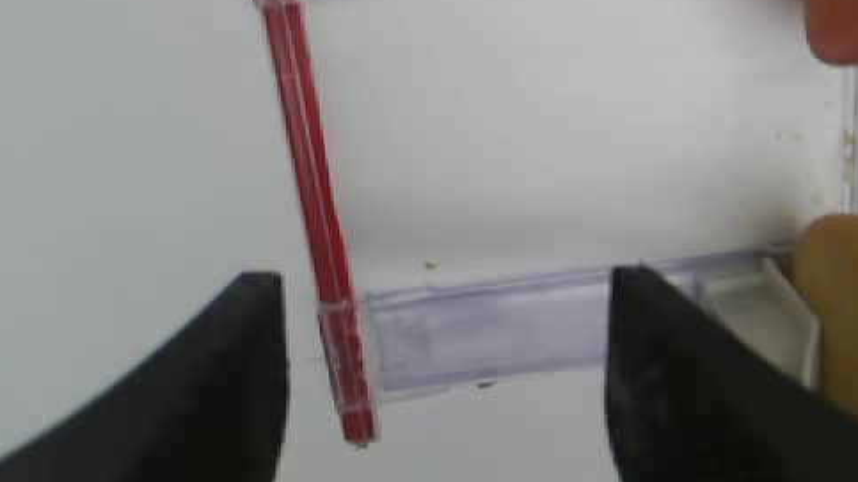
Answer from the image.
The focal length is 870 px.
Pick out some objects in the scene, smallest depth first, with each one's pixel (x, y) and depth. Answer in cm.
1. white plastic bracket: [762, 310], 25.6 cm
2. clear plastic strip: [427, 338], 28.3 cm

